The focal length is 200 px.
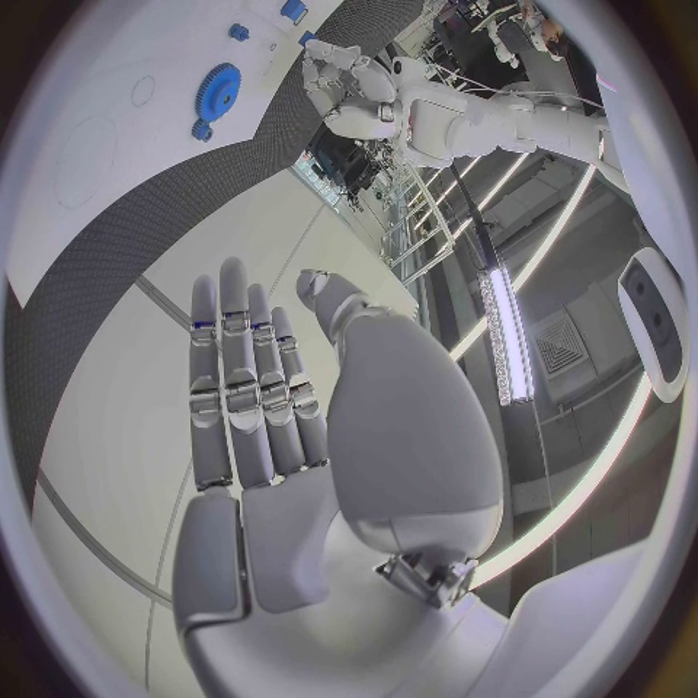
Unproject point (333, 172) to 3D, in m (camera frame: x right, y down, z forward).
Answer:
(-0.083, -1.313, 1.557)

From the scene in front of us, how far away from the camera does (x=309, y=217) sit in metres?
1.191

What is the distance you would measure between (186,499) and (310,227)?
1.479 meters

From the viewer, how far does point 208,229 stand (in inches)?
35.08

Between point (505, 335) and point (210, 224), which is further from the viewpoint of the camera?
point (210, 224)

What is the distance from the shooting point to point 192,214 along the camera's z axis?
257 millimetres

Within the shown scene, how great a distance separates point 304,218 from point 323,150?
753 millimetres

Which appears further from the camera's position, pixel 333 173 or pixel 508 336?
pixel 333 173

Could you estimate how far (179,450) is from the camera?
2.492 feet

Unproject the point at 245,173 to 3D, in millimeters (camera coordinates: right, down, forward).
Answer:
(-218, -313, 343)

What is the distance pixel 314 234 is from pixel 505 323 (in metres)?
1.145

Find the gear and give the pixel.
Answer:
(221, 90)

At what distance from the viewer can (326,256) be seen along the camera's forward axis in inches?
50.11

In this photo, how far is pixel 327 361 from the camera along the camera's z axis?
1.348m

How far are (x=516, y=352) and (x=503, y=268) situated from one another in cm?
23.2

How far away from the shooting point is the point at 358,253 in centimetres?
135.7

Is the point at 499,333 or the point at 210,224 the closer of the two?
the point at 499,333

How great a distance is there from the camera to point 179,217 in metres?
0.224
